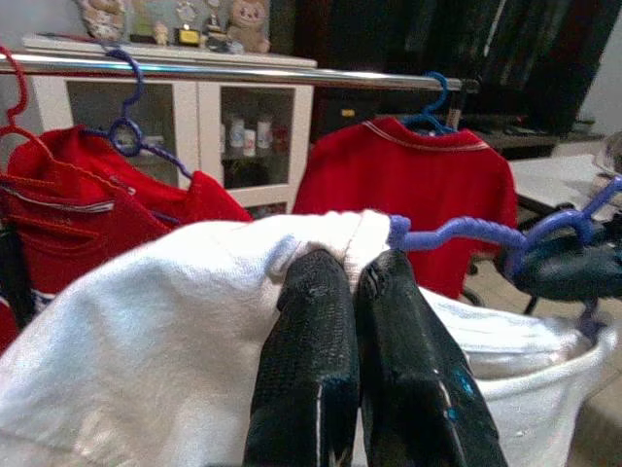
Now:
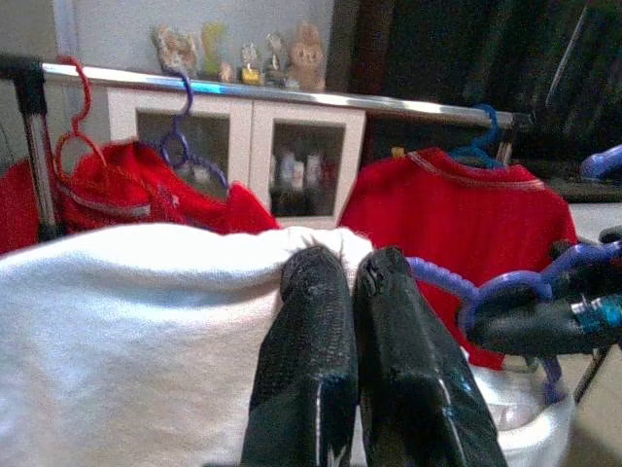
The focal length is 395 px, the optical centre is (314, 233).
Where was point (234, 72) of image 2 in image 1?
[171, 35]
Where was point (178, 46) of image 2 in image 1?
[104, 5]
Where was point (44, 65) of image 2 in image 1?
out of view
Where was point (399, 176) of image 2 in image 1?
[355, 144]
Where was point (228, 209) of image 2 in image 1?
[191, 198]
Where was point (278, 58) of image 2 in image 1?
[218, 17]
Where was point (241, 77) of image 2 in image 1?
[179, 40]
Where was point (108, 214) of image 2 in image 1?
[63, 211]
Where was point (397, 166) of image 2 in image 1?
[352, 136]
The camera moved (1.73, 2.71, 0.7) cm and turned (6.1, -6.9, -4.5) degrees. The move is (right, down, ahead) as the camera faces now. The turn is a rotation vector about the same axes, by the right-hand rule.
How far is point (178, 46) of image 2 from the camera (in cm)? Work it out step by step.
In image 1: (104, 5)
Lens distortion: small
With the camera's turn undone = (104, 5) rotated by (-6.1, 6.9, 4.5) degrees = (185, 55)
Parallax in y = 55 - 46 = 9 px, too small to triangulate
Estimated depth ≈ 123.3 cm
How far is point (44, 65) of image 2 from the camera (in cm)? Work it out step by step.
In image 1: out of view, so can't triangulate
Estimated depth ≈ 39.2 cm
